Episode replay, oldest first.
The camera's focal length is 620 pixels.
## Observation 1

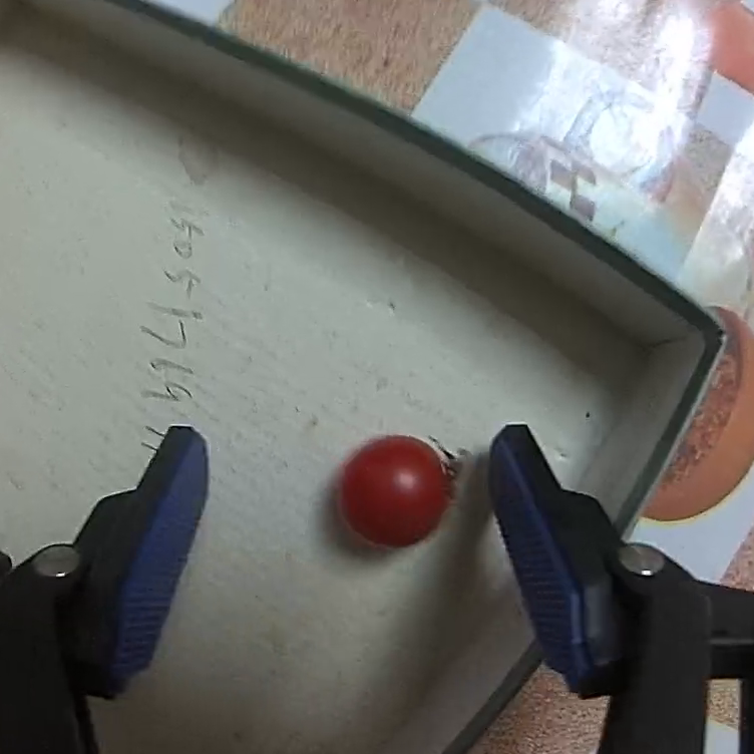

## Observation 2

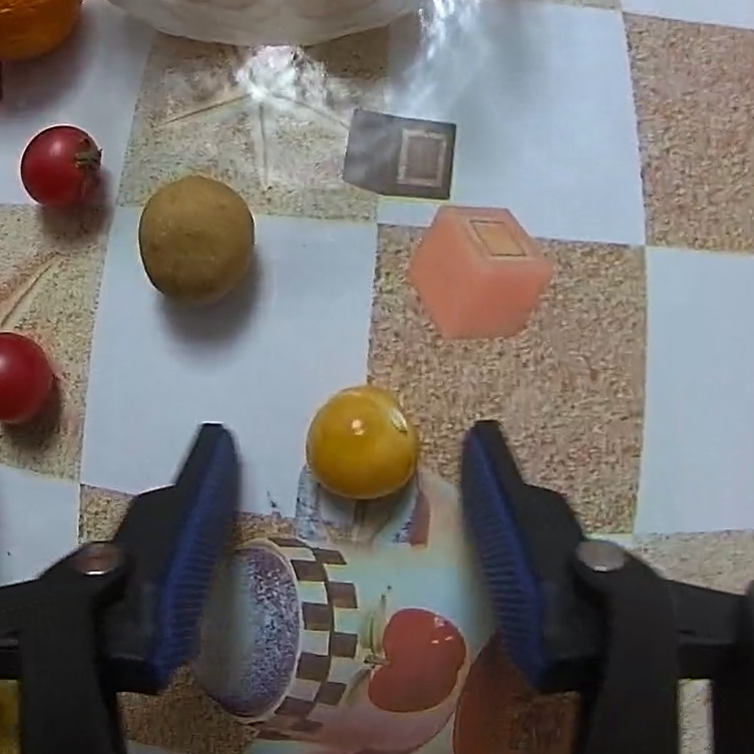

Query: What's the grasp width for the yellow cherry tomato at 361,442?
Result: The span of the yellow cherry tomato at 361,442 from edge to edge is 0.8 in.
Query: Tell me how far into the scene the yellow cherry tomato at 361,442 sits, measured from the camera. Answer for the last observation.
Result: The z-distance from the camera to the yellow cherry tomato at 361,442 is 4.3 in.
